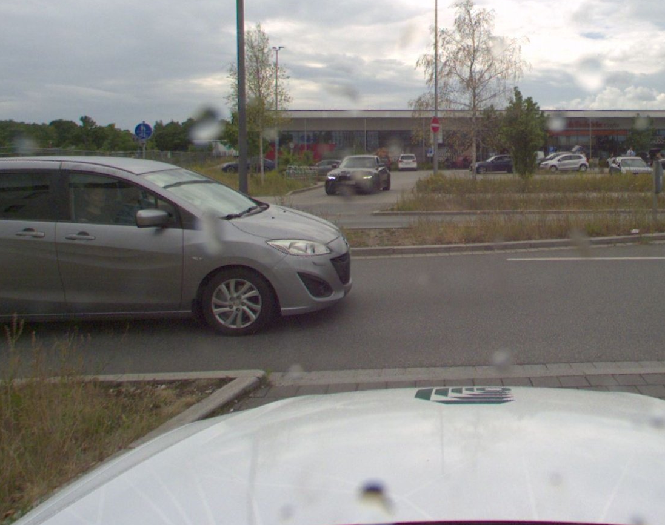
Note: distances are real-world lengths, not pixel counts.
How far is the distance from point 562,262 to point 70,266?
5757 millimetres

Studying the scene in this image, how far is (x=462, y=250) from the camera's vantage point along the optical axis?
888cm

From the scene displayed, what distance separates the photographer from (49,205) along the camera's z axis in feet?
20.3

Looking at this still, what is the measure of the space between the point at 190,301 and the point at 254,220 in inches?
37.3

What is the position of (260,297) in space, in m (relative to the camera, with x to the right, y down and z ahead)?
(-0.59, 0.28, 5.66)

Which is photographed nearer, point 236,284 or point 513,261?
point 236,284

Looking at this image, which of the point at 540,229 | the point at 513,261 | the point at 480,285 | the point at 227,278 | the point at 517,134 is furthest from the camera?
the point at 517,134

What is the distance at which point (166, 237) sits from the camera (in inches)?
224

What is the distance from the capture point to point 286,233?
5.96 m

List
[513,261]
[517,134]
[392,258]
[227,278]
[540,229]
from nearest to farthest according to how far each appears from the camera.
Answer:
[227,278]
[513,261]
[392,258]
[540,229]
[517,134]

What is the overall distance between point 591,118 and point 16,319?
6536cm

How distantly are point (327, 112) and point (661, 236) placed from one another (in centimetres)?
5632

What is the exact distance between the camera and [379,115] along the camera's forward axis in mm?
62598

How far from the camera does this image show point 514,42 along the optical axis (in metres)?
21.4

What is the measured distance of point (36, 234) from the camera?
581 cm

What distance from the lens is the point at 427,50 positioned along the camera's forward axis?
78.1 feet

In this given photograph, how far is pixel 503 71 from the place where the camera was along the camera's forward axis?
73.3 ft

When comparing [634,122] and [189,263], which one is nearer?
[189,263]

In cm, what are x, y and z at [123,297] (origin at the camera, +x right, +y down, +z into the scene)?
(-178, 26, 587)

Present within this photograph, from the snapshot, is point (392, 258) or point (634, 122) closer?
point (392, 258)

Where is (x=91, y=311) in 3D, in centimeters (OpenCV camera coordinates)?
(-202, 38, 586)

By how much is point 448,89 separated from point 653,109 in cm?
4898

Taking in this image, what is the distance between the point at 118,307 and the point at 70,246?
66cm
